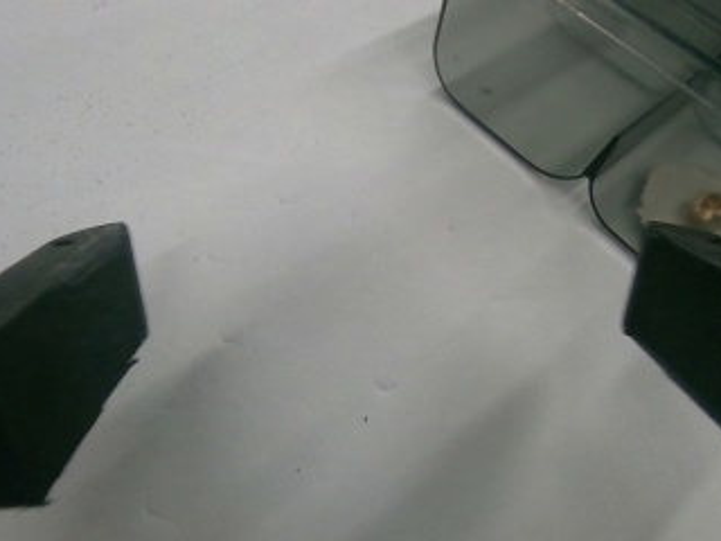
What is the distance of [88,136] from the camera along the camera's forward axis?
0.435 ft

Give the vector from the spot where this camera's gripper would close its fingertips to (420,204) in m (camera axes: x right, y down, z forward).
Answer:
(0.011, -0.014, 0.026)

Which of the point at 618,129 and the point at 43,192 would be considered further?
the point at 618,129

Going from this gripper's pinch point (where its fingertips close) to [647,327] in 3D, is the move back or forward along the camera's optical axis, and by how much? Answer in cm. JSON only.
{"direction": "back", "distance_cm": 3.5}

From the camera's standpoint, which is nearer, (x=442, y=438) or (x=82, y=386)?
(x=82, y=386)

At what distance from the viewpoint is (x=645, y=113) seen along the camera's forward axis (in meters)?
0.161

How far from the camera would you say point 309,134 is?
0.463 feet

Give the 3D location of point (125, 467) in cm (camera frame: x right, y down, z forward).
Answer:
(-4.6, 3.8, 9.5)

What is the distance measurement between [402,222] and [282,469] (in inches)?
2.65

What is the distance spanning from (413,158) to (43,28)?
122 millimetres

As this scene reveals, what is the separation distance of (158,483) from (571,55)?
18.0 centimetres

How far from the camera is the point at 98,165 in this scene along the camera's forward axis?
5.04 inches

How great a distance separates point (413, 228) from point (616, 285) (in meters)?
0.055

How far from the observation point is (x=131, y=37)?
0.153 metres

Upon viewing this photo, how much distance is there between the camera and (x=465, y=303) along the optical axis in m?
0.120

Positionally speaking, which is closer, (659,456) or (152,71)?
(659,456)

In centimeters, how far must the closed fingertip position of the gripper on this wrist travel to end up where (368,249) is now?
1.7

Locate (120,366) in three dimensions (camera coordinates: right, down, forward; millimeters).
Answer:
(-34, 14, 69)

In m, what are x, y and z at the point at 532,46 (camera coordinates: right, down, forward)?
(0.061, -0.079, 0.171)

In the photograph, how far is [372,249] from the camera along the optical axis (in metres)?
0.125

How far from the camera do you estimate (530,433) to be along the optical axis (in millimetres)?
107

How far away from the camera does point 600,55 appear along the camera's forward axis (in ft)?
0.569

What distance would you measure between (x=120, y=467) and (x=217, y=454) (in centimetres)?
1.8

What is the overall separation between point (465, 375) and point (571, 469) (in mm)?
29

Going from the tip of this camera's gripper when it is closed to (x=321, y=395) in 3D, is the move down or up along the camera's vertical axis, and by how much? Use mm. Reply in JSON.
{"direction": "down", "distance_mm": 32}

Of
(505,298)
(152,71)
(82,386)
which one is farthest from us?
(152,71)

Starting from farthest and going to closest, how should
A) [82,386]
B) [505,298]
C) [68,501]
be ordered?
[505,298], [68,501], [82,386]
